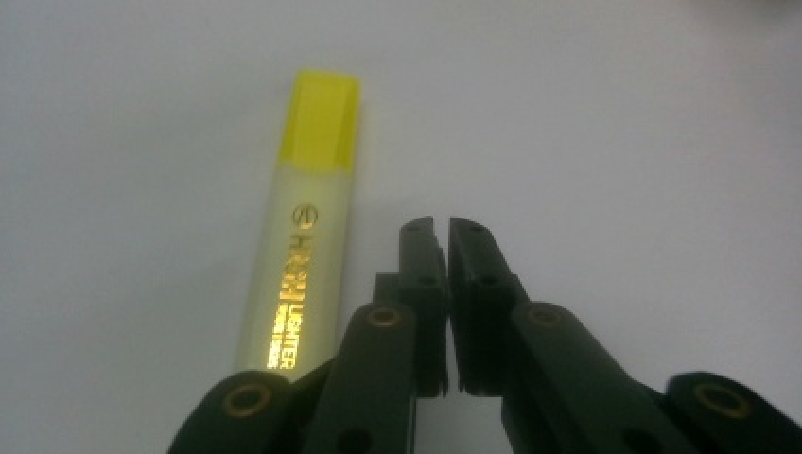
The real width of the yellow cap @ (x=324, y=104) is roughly 23 millimeters.
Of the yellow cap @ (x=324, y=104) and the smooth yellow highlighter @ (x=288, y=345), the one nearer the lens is the smooth yellow highlighter.
